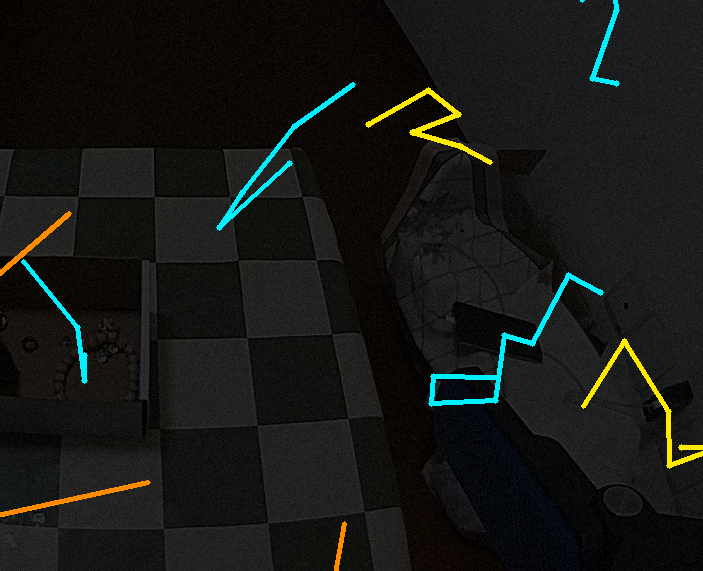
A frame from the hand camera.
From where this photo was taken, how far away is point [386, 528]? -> About 42.8 cm.
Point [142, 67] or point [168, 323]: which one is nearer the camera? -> Point [168, 323].
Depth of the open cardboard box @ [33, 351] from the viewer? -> About 41.8 cm.
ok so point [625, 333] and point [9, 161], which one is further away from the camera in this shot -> Point [625, 333].
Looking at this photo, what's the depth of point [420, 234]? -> About 91.3 cm.
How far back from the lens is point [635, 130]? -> About 83.0 cm.
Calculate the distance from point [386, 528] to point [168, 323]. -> About 23.8 cm.
